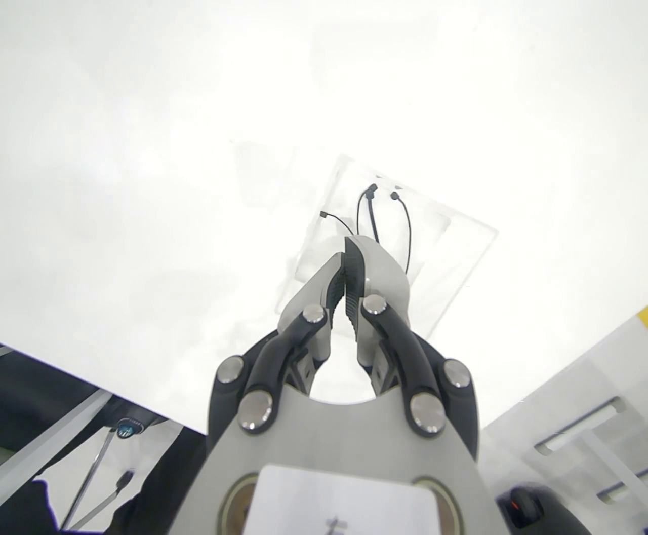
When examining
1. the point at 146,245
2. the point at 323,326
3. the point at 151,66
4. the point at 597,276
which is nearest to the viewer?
the point at 323,326

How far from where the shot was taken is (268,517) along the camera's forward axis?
4.1 centimetres

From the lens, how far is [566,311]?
0.614 ft

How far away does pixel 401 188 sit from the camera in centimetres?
15.2

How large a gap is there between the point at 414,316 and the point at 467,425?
0.423 feet

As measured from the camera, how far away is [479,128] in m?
0.14

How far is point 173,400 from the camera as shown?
199mm

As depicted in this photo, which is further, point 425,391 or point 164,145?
point 164,145

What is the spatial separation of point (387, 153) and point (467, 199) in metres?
0.07

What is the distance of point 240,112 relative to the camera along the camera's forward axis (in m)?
0.14

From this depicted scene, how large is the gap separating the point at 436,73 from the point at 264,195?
0.420 ft

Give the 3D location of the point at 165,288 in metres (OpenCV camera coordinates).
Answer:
(-0.132, 0.028, 0.167)

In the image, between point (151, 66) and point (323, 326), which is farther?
point (151, 66)

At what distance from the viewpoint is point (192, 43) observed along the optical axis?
0.407ft

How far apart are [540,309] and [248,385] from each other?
0.23 metres

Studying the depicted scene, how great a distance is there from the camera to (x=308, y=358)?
8.1 centimetres

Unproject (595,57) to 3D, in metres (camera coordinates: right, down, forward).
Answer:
(0.150, -0.115, 0.133)
